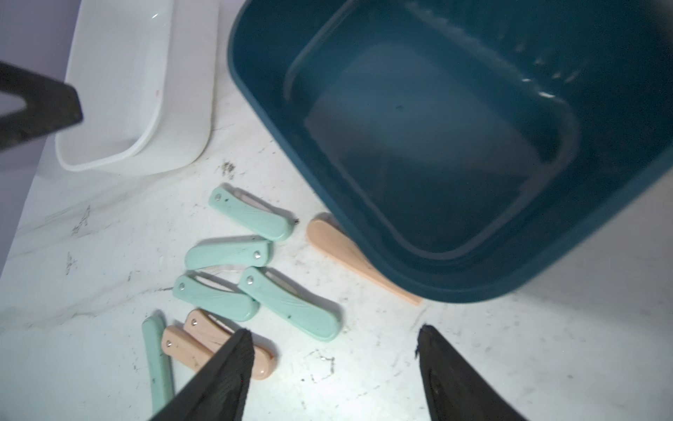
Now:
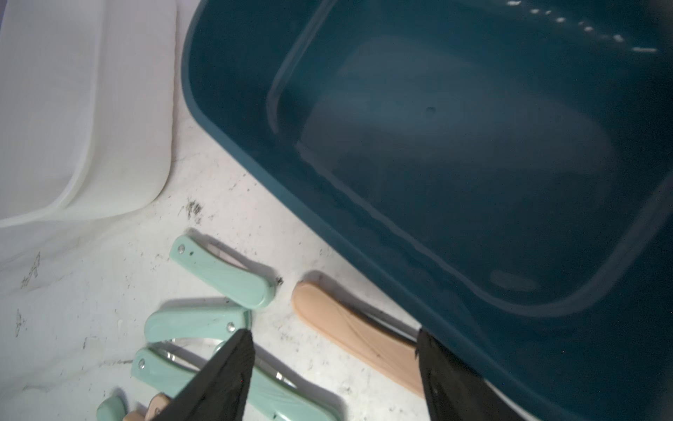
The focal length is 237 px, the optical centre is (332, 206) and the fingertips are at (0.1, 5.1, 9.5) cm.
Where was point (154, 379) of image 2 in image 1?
[193, 297]
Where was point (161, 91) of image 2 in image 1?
[205, 73]
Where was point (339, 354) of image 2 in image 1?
[340, 274]
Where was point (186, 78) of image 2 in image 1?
[230, 55]
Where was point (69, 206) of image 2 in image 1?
[136, 156]
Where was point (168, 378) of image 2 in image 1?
[204, 295]
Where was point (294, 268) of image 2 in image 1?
[308, 211]
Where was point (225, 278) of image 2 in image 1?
[253, 218]
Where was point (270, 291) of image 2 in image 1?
[289, 228]
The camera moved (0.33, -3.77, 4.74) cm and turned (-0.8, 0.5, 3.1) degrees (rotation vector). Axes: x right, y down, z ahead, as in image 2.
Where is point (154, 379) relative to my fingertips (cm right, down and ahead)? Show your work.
Same point in image 1: (193, 297)
Lens distortion: small
Corrected for the turn = (193, 297) rotated by (0.8, -0.5, -3.1) degrees = (196, 301)
Shift in y = 301 - 379 = -78 px
Pixels from centre = 301 - 206 = 95 px
Depth = (focal length * move down - pixels from centre * move ahead) / shift = (237 * (-3.77) - 95 * 4.74) / (-78) = (-893.49 - 450.3) / (-78) = -1343.79 / (-78) = 17.2 cm
Right of the camera ≈ -12.9 cm
Down from the camera ≈ 11.7 cm
From the fingertips = (right, down, depth) - fingertips = (-12.9, 11.7, 17.2) - (0.1, 5.1, 9.5) = (-13.0, 6.6, 7.7) cm
Is that point where the fingertips would close? no
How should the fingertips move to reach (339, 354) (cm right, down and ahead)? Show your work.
Same point in image 1: (340, 274)
Lens distortion: small
Corrected for the turn = (340, 274) rotated by (0.8, -0.5, -3.1) degrees = (341, 270)
Shift in y = 270 - 354 = -84 px
Pixels from centre = 270 - 206 = 64 px
Depth = (focal length * move down - pixels from centre * move ahead) / shift = (237 * (-3.77) - 64 * 4.74) / (-84) = (-893.49 - 303.36) / (-84) = -1196.85 / (-84) = 14.2 cm
Right of the camera ≈ 0.4 cm
Down from the camera ≈ 8.2 cm
From the fingertips = (right, down, depth) - fingertips = (0.4, 8.2, 14.2) - (0.1, 5.1, 9.5) = (0.3, 3.1, 4.7) cm
Is that point where the fingertips would close? no
